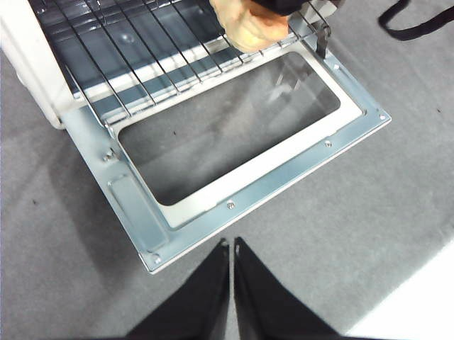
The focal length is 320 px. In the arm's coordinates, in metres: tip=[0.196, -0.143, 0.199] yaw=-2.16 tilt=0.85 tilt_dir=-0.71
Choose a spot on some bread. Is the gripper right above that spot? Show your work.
Bread: pixel (248, 25)
Spot straight below the gripper: (206, 292)
Error right in the picture ≈ 0.024 m
Error up in the picture ≈ 0.210 m
Picture right, in the arm's axes = (cos(yaw), sin(yaw)) = (cos(-2.16), sin(-2.16)) = (-0.556, -0.831)
Picture up, in the arm's axes = (-sin(yaw), cos(yaw)) = (0.831, -0.556)
Move = error right · picture right + error up · picture up = 0.024 · (-0.556, -0.831) + 0.210 · (0.831, -0.556) = (0.161, -0.137) m
Target = tip + move = (0.196, -0.143) + (0.161, -0.137) = (0.357, -0.280) m
Distance to move = √(0.161² + (-0.137)²) = 0.211 m
Lined up (within 0.02 m)? 0.211 ≥ 0.02, so no
